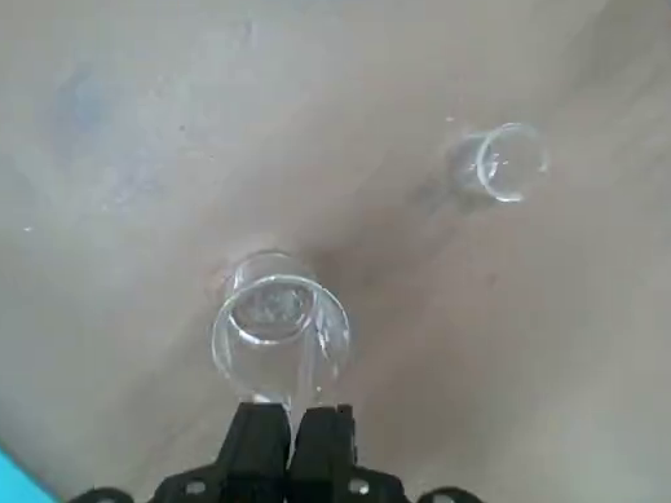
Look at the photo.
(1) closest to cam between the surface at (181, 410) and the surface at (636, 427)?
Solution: It's the surface at (181, 410).
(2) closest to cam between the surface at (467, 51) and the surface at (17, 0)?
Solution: It's the surface at (17, 0).
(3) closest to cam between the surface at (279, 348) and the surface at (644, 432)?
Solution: It's the surface at (279, 348).
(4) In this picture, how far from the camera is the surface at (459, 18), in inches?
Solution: I'd say 14.5 inches.
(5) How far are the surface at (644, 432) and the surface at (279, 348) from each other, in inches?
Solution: I get 14.1 inches.
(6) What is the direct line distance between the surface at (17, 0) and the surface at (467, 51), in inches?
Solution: Looks like 11.9 inches.
